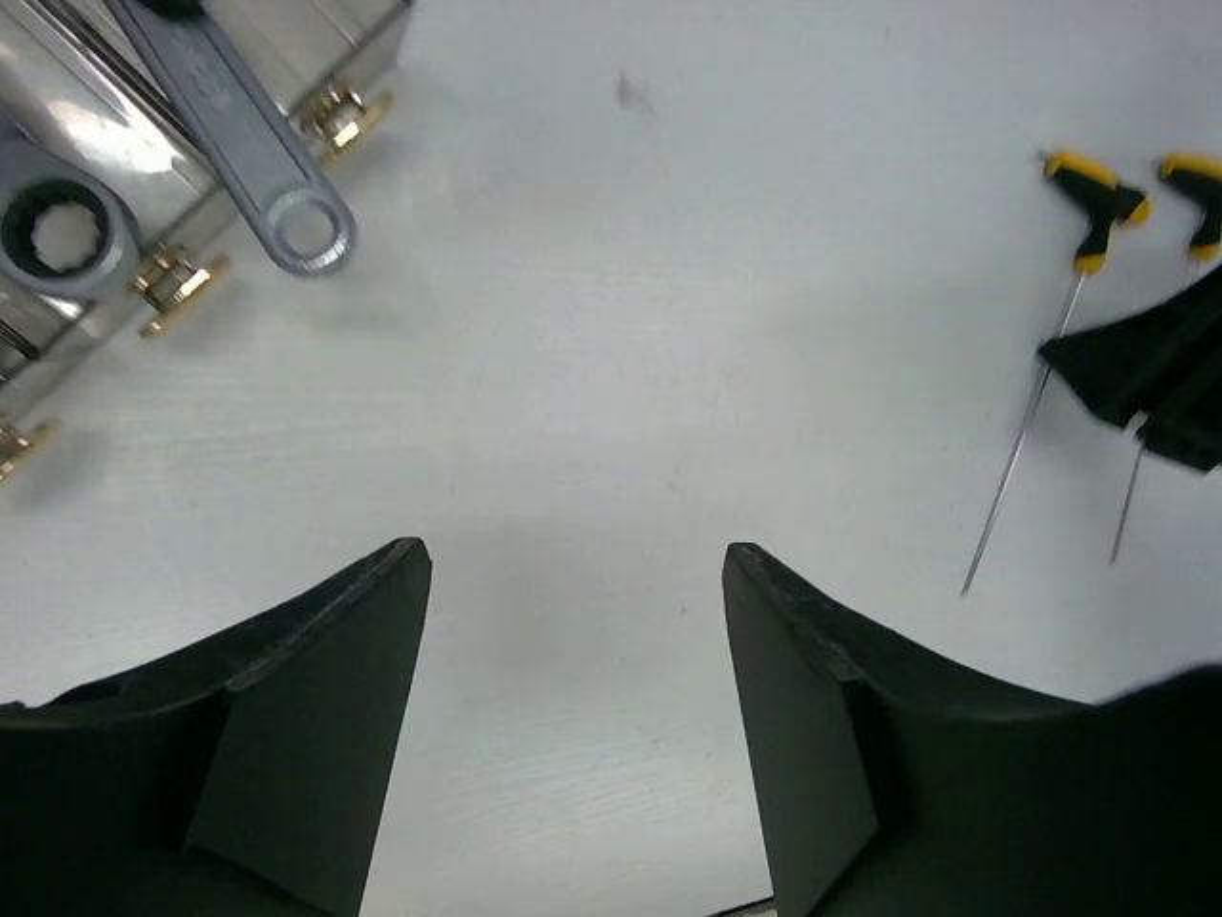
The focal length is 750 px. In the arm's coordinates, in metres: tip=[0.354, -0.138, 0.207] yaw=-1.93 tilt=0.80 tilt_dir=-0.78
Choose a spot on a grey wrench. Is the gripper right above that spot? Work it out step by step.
Grey wrench: pixel (241, 144)
Spot straight below the gripper: (424, 440)
Error right in the picture: about -0.061 m
Error up in the picture: about 0.098 m
Picture right, in the arm's axes = (cos(yaw), sin(yaw)) = (cos(-1.93), sin(-1.93)) = (-0.352, -0.936)
Picture up, in the arm's axes = (-sin(yaw), cos(yaw)) = (0.936, -0.352)
Move = error right * picture right + error up * picture up = -0.061 * (-0.352, -0.936) + 0.098 * (0.936, -0.352) = (0.113, 0.023) m
Target = tip + move = (0.354, -0.138) + (0.113, 0.023) = (0.467, -0.115) m
Length of the move = sqrt(0.113^2 + 0.023^2) = 0.115 m
Lined up (within 0.02 m)? 0.115 >= 0.02, so no
